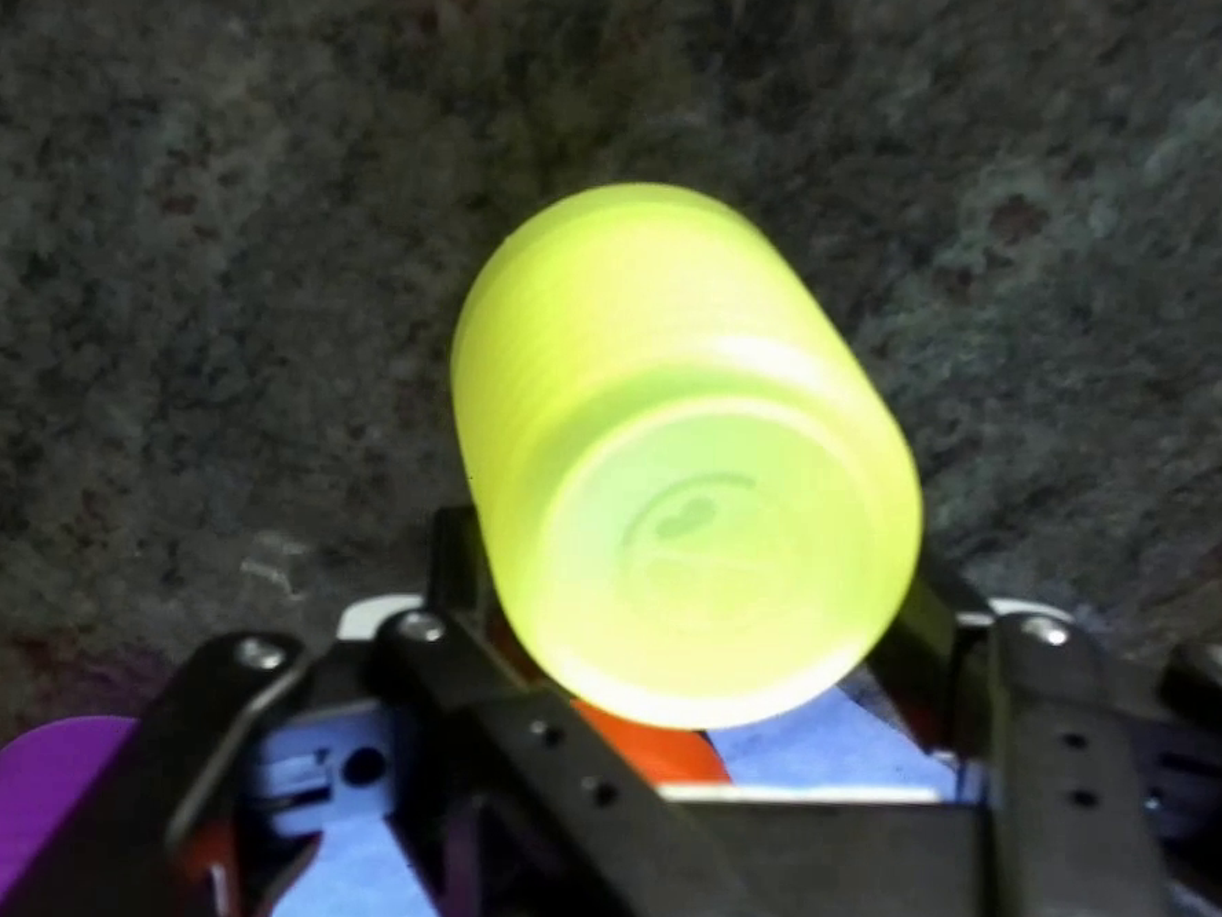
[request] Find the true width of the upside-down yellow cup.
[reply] 5.5 cm
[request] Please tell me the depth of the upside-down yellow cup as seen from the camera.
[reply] 12.5 cm
